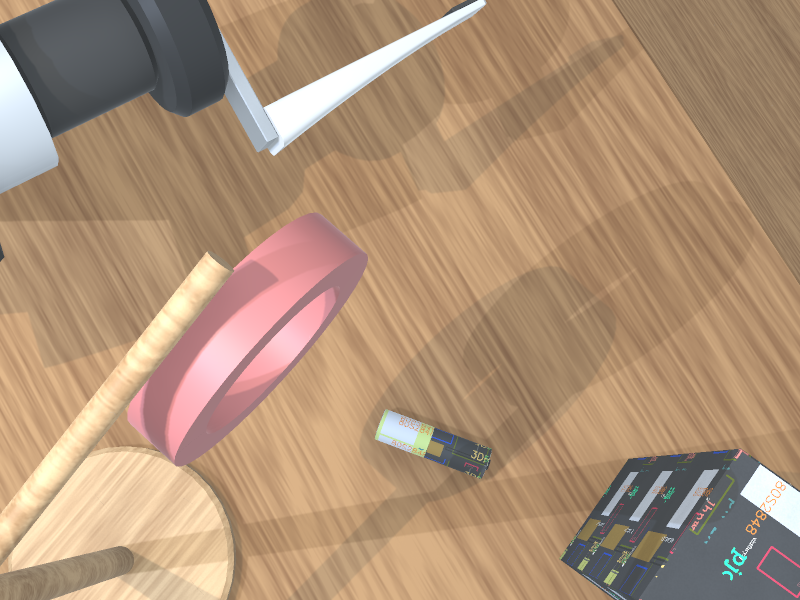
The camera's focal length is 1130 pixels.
camera-to-battery seen at (433,444) distance - 63.4 cm
depth at point (51,568) - 49.2 cm
straight-line distance the battery seen at (433,444) to point (51,568) - 22.5 cm
range to point (723,351) - 66.0 cm
lens-to-point (578,531) distance - 64.2 cm
